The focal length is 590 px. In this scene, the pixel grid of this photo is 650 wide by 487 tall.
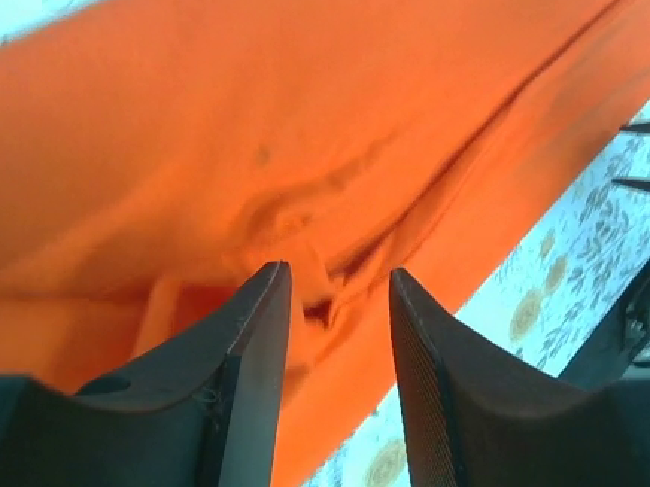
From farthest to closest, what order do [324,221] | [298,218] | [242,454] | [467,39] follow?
[467,39]
[324,221]
[298,218]
[242,454]

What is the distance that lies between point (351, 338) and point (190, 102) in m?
0.12

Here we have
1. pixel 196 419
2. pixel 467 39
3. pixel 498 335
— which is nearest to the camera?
pixel 196 419

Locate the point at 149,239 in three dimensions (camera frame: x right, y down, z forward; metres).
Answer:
(-0.057, -0.002, 0.191)

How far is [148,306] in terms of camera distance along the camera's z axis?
192mm

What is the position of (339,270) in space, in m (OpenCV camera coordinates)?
(0.006, 0.011, 0.254)

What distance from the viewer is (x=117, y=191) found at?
17.9 centimetres

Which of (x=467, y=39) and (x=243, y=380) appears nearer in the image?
(x=243, y=380)

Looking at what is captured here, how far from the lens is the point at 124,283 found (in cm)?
19.1

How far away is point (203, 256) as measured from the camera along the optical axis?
0.20 meters

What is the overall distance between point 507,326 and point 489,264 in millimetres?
83

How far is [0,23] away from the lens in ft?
0.48

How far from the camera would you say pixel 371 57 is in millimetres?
231

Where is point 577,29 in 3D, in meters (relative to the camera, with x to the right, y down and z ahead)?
(0.148, -0.126, 0.330)

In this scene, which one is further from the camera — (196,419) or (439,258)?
(439,258)

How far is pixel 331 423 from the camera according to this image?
10.56 inches

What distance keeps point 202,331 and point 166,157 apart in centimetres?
10.1

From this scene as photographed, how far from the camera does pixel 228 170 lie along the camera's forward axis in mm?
203

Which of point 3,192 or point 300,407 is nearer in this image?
point 3,192

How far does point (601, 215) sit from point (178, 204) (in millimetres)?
367

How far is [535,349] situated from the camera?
0.45 meters

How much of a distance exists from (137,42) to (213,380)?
0.12m

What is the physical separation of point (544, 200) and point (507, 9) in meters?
0.13
